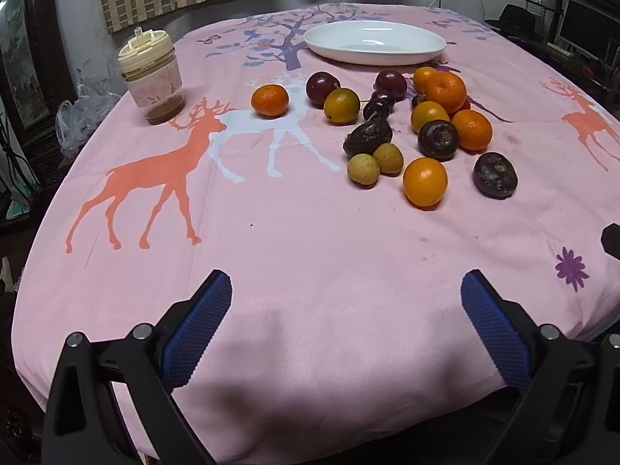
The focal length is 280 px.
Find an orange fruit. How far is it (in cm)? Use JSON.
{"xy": [425, 176], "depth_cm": 19.8}
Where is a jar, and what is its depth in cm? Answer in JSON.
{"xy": [148, 61], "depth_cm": 25.3}
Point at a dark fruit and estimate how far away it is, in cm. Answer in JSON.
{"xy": [493, 174], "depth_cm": 21.1}
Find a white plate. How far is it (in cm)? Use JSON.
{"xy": [357, 42], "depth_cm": 48.3}
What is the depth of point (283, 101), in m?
0.299
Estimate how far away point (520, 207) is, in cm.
20.3
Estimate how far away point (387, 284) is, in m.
0.161
